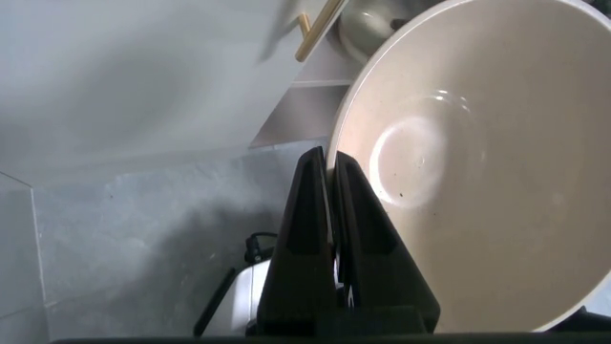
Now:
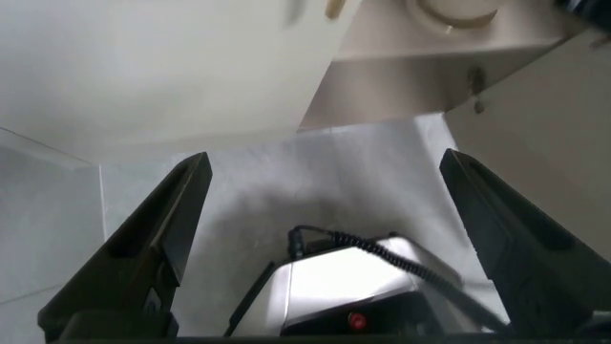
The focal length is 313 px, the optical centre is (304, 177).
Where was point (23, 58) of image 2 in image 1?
[17, 81]
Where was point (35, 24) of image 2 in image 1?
[47, 54]
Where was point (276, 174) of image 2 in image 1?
[224, 189]
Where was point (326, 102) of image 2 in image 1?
[270, 122]
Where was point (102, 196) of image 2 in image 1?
[37, 221]
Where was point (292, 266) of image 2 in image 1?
[253, 269]
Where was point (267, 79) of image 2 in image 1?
[233, 102]
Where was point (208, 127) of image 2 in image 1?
[167, 145]
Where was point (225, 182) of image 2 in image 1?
[174, 199]
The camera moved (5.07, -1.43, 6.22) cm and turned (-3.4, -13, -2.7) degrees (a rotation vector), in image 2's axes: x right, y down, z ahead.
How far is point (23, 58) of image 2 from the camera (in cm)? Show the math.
Match in image 1: (17, 81)
Lens distortion: small
Without the rotation = (17, 81) rotated by (3.4, 13, 2.7) degrees = (127, 67)
Parallax in x = 127 - 23 = 104 px
Pixels from centre = 127 - 304 = -177 px
Depth = (focal length × move right - pixels from centre × move ahead) / parallax = (313 × 5.07 - (-177) × 6.22) / 104 = (1586.91 - (-1100.94)) / 104 = 2687.85 / 104 = 25.8 cm
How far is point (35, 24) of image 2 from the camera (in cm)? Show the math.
Match in image 1: (47, 54)
Lens distortion: small
Without the rotation = (47, 54) rotated by (3.4, 13, 2.7) degrees = (150, 42)
Parallax in x = 150 - 35 = 115 px
Pixels from centre = 150 - 304 = -154 px
Depth = (focal length × move right - pixels from centre × move ahead) / parallax = (313 × 5.07 - (-154) × 6.22) / 115 = (1586.91 - (-957.88)) / 115 = 2544.79 / 115 = 22.1 cm
